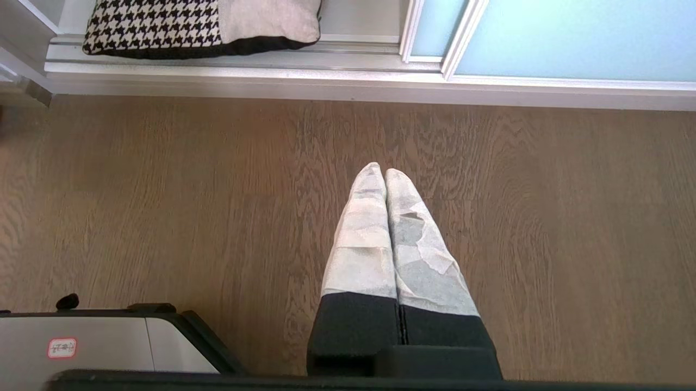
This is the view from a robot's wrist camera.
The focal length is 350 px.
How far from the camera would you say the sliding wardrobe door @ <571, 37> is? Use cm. Roughly 57.7 cm.
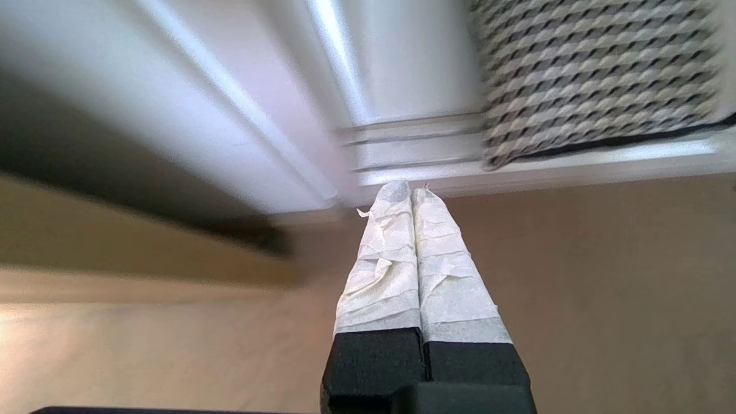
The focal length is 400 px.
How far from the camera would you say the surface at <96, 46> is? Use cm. Roughly 19.0 cm.
